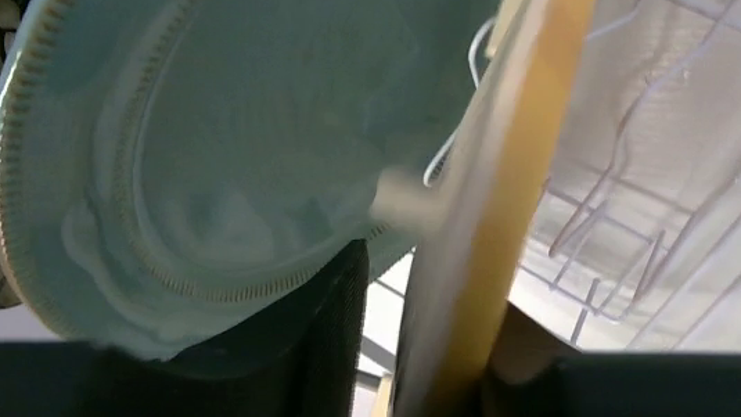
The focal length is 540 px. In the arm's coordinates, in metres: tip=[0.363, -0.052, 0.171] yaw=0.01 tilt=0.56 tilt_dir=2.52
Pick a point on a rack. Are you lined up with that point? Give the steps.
Rack: at (704, 123)
Spot straight below the gripper: (561, 67)
Gap right in the image ~ 0.070 m
Gap up in the image ~ -0.016 m
Image right, in the arm's axes = (cos(yaw), sin(yaw)) = (cos(0.01), sin(0.01)) = (1.000, 0.010)
Image up, in the arm's axes = (-sin(yaw), cos(yaw)) = (-0.010, 1.000)
Move = gap right * image right + gap up * image up = 0.070 * (1.000, 0.010) + (-0.016) * (-0.010, 1.000) = (0.070, -0.015) m
Target = tip + move = (0.363, -0.052) + (0.070, -0.015) = (0.433, -0.067) m
Length of the move = sqrt(0.070**2 + (-0.015)**2) = 0.072 m
Lined up (within 0.02 m)? 0.072 >= 0.02, so no
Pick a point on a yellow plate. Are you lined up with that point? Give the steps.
Yellow plate: at (538, 110)
Spot straight below the gripper: (561, 67)
Gap right in the image ~ 0.042 m, ignoring height (the point only appears left of the landing spot because of the viewpoint)
Gap up in the image ~ 0.063 m, ignoring height (the point only appears below the landing spot because of the viewpoint)
Image right, in the arm's axes = (cos(yaw), sin(yaw)) = (cos(0.01), sin(0.01)) = (1.000, 0.010)
Image up, in the arm's axes = (-sin(yaw), cos(yaw)) = (-0.010, 1.000)
Move = gap right * image right + gap up * image up = 0.042 * (1.000, 0.010) + 0.063 * (-0.010, 1.000) = (0.041, 0.063) m
Target = tip + move = (0.363, -0.052) + (0.041, 0.063) = (0.404, 0.011) m
Length of the move = sqrt(0.041**2 + 0.063**2) = 0.075 m
Lined up (within 0.02 m)? 0.075 >= 0.02, so no
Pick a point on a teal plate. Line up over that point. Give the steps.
Teal plate: at (261, 82)
Spot straight below the gripper: (561, 67)
Gap right in the image ~ -0.052 m
Gap up in the image ~ 0.035 m, ignoring height (the point only appears below the landing spot because of the viewpoint)
Image right, in the arm's axes = (cos(yaw), sin(yaw)) = (cos(0.01), sin(0.01)) = (1.000, 0.010)
Image up, in the arm's axes = (-sin(yaw), cos(yaw)) = (-0.010, 1.000)
Move = gap right * image right + gap up * image up = -0.052 * (1.000, 0.010) + 0.035 * (-0.010, 1.000) = (-0.052, 0.034) m
Target = tip + move = (0.363, -0.052) + (-0.052, 0.034) = (0.311, -0.018) m
Length of the move = sqrt((-0.052)**2 + 0.034**2) = 0.062 m
Already lined up (within 0.02 m)? 0.062 >= 0.02, so no
